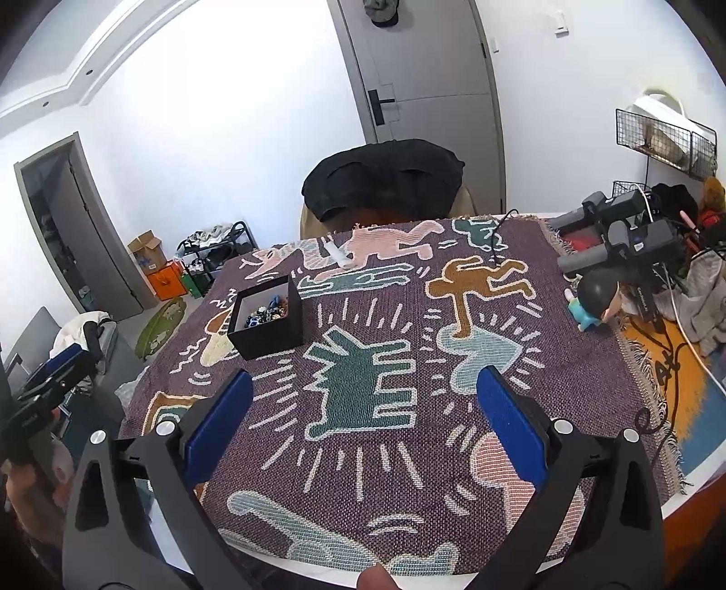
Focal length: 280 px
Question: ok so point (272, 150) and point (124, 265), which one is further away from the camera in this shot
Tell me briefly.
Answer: Of point (272, 150) and point (124, 265), the one sitting further away is point (124, 265).

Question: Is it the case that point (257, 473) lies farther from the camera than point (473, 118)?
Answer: no

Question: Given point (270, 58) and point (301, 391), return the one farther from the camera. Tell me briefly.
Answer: In this photo, of point (270, 58) and point (301, 391), the more distant one is point (270, 58).

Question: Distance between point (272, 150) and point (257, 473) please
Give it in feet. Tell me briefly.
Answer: From point (272, 150) to point (257, 473) it is 6.2 ft.

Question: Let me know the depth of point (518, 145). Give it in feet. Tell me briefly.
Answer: Point (518, 145) sits 4.2 ft from the camera.

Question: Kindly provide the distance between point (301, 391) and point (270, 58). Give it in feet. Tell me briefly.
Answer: The estimated distance from point (270, 58) to point (301, 391) is 6.3 ft.

